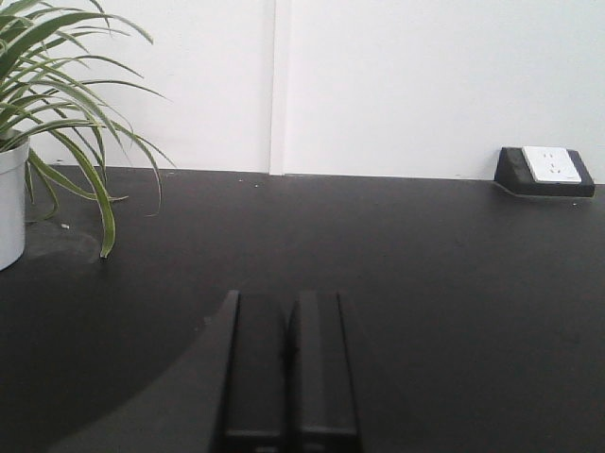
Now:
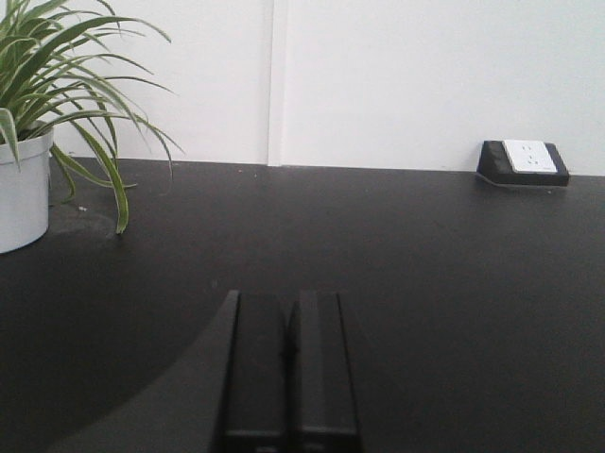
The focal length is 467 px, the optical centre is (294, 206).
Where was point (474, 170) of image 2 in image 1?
[491, 179]
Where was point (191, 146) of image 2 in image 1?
[186, 155]
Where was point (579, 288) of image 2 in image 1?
out of view
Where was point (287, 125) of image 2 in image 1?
[291, 130]
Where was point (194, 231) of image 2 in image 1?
[188, 252]
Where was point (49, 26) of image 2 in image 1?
[21, 25]
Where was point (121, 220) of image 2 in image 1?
[107, 241]
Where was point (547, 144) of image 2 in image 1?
[570, 152]
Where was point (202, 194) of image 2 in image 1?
[199, 208]
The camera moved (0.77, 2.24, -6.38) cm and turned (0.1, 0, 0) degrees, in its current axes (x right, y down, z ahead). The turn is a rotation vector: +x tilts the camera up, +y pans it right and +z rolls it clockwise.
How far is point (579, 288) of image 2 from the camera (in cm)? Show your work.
Match in image 1: out of view, so can't triangulate
Estimated depth ≈ 52.4 cm
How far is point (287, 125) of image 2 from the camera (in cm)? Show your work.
Match in image 1: (291, 130)
Lens distortion: small
Corrected for the turn = (291, 130) rotated by (-0.1, 0, 0) degrees = (291, 131)
Shift in y = 131 − 125 = 6 px, too small to triangulate
Estimated depth ≈ 92.0 cm
